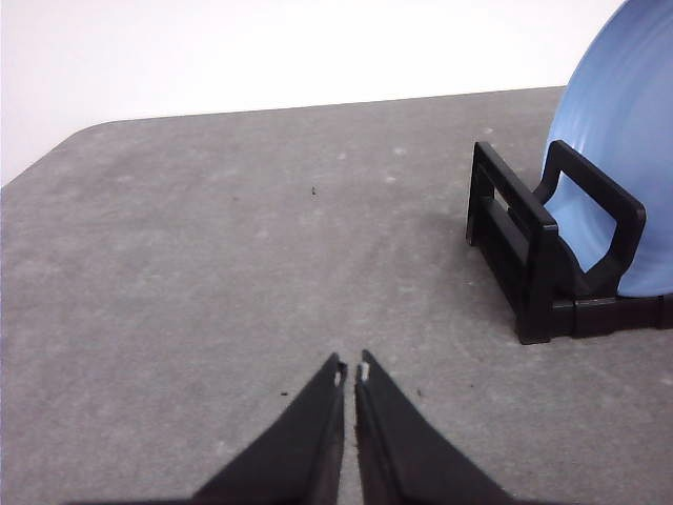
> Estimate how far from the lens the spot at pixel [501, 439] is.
22.9 centimeters
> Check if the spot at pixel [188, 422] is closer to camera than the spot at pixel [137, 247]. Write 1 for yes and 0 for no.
1
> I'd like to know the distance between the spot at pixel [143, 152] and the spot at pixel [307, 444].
59.1 centimeters
